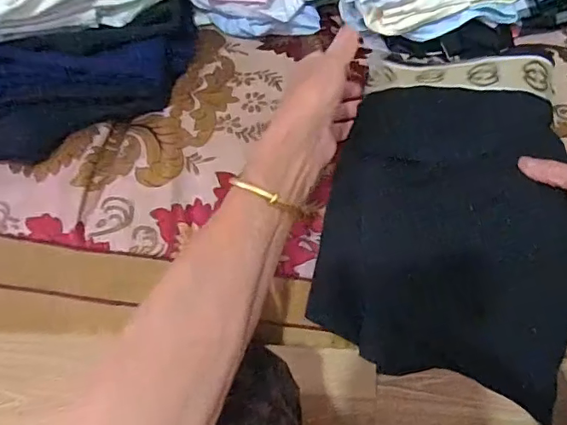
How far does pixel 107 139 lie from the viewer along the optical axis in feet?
1.69

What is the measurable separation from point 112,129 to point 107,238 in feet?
0.38

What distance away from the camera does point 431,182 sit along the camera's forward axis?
434 mm

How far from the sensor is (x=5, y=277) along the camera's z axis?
49.1 centimetres

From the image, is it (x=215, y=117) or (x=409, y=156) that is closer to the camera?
(x=409, y=156)

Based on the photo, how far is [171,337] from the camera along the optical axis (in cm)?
25.3

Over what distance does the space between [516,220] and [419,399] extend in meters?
0.47

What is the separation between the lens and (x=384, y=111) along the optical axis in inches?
17.81

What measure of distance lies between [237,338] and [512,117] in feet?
0.95

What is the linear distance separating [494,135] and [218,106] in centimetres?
26.5

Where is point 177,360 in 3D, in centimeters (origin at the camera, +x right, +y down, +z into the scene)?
(-4.5, 6.7, 25.1)

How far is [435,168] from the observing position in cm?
43.2

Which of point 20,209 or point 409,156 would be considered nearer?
point 409,156

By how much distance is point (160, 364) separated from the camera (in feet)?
0.80

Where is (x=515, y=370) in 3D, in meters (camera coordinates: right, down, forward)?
(0.196, 0.132, 0.402)

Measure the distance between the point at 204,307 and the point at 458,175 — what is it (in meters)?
0.26

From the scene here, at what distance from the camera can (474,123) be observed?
418 millimetres

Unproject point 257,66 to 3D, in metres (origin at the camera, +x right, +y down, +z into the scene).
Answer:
(-0.023, -0.156, 0.540)

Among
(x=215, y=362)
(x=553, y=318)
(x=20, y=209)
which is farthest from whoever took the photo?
(x=20, y=209)

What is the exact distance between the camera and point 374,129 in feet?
1.49

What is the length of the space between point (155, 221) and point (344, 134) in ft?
0.60

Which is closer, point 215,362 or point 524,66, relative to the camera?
point 215,362

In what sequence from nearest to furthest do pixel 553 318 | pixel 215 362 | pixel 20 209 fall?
pixel 215 362 < pixel 553 318 < pixel 20 209
